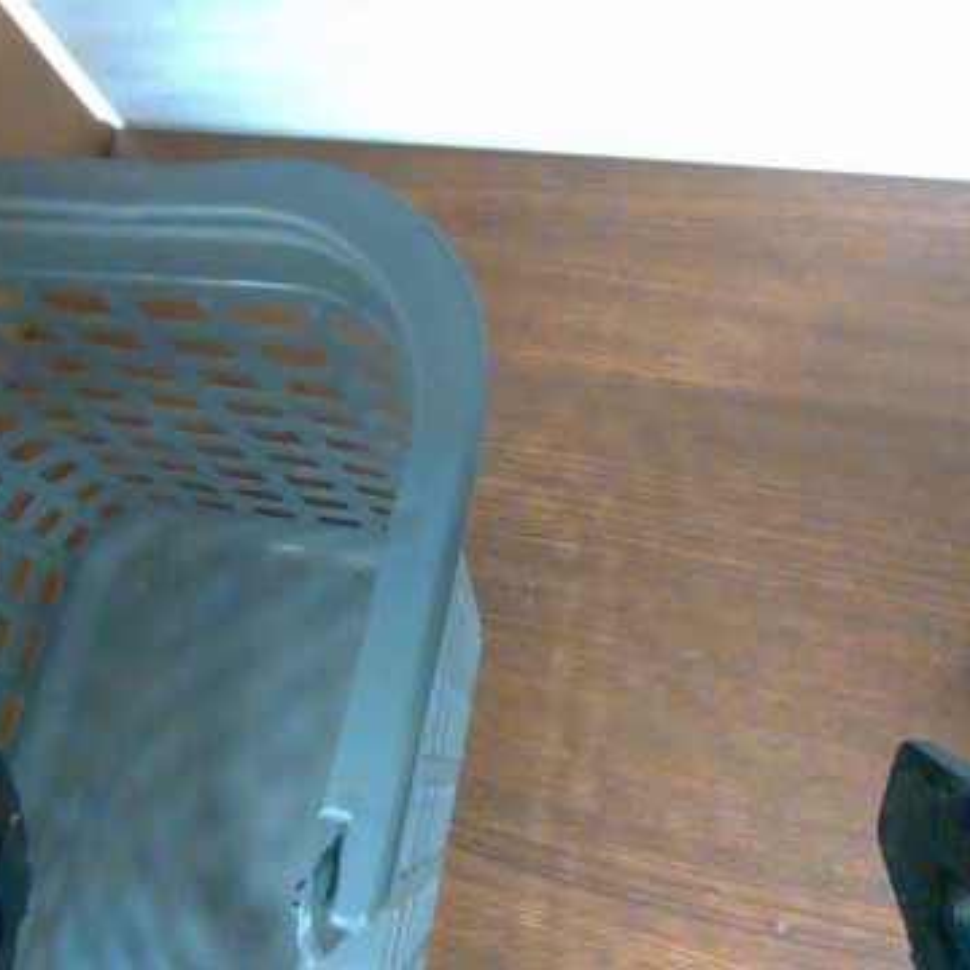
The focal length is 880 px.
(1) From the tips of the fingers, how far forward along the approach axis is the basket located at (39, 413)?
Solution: About 29.8 cm along the axis.
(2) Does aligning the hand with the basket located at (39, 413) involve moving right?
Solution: No.
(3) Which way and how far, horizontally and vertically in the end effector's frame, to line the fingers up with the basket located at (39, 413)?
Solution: It's 19.0 cm to the left and 7.2 cm down.
